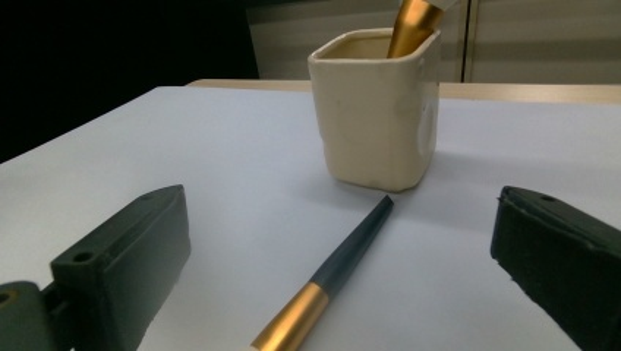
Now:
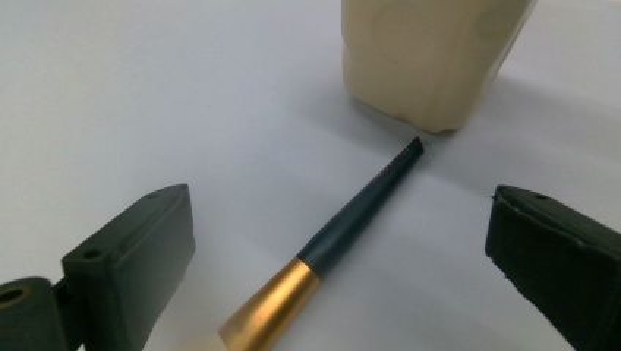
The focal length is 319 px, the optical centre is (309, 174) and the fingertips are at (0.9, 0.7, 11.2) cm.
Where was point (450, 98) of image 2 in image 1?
[400, 161]
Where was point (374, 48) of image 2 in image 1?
[341, 136]
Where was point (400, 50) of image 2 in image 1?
[358, 133]
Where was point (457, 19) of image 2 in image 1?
[384, 107]
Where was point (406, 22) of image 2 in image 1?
[356, 114]
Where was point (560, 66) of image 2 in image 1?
[480, 141]
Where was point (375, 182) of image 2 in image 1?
[361, 225]
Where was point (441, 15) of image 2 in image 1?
[375, 106]
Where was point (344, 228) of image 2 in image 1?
[343, 257]
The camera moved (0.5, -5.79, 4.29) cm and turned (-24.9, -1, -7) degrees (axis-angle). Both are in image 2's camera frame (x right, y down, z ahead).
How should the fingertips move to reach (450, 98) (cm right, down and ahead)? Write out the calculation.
Match in image 1: (400, 161)
Lens distortion: small
Without the rotation = (400, 161) rotated by (24.9, 1, 7) degrees = (427, 24)
Disparity in y = 24 - 98 = -74 px
Pixels from centre = 24 - 174 = -150 px
Depth = (focal length × move down - pixels from centre × move ahead) / disparity = (319 × (-5.79) - (-150) × 4.29) / (-74) = (-1847.01 - (-643.5)) / (-74) = -1203.51 / (-74) = 16.3 cm
Right of the camera = (x - centre x) × depth / focal length = (450 - 309) × 16.3 / 319 = 7.2 cm
Down from the camera = (y - centre y) × depth / focal length = (98 - 174) × 16.3 / 319 = -3.9 cm
Offset = (right, down, depth) - fingertips = (7.2, -3.9, 16.3) - (0.9, 0.7, 11.2) = (6.3, -4.6, 5.1) cm
Between the fingers? no
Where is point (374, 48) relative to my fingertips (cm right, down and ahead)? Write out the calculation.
Match in image 1: (341, 136)
Lens distortion: small
Without the rotation = (341, 136) rotated by (24.9, 1, 7) degrees = (367, -17)
Disparity in y = -17 - 48 = -65 px
Pixels from centre = -17 - 174 = -191 px
Depth = (focal length × move down - pixels from centre × move ahead) / disparity = (319 × (-5.79) - (-191) × 4.29) / (-65) = (-1847.01 - (-819.39)) / (-65) = -1027.62 / (-65) = 15.8 cm
Right of the camera = (x - centre x) × depth / focal length = (374 - 309) × 15.8 / 319 = 3.2 cm
Down from the camera = (y - centre y) × depth / focal length = (48 - 174) × 15.8 / 319 = -6.2 cm
Offset = (right, down, depth) - fingertips = (3.2, -6.2, 15.8) - (0.9, 0.7, 11.2) = (2.3, -6.9, 4.6) cm
Between the fingers? no
